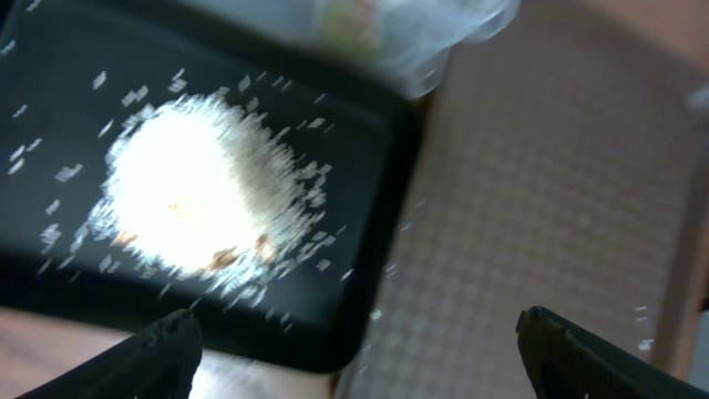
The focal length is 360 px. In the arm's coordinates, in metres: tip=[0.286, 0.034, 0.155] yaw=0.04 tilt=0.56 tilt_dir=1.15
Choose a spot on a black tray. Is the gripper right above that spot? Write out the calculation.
Black tray: at (131, 39)
Spot straight below the gripper: (293, 257)
Offset right in the image ~ -0.105 m
Offset up in the image ~ 0.141 m
Image right, in the arm's axes = (cos(yaw), sin(yaw)) = (cos(0.04), sin(0.04)) = (0.999, 0.040)
Image up, in the arm's axes = (-sin(yaw), cos(yaw)) = (-0.040, 0.999)
Move = offset right * image right + offset up * image up = -0.105 * (0.999, 0.040) + 0.141 * (-0.040, 0.999) = (-0.111, 0.137) m
Target = tip + move = (0.286, 0.034) + (-0.111, 0.137) = (0.175, 0.171) m
Length of the move = sqrt((-0.111)**2 + 0.137**2) = 0.176 m
Lined up (within 0.02 m)? 0.176 >= 0.02, so no
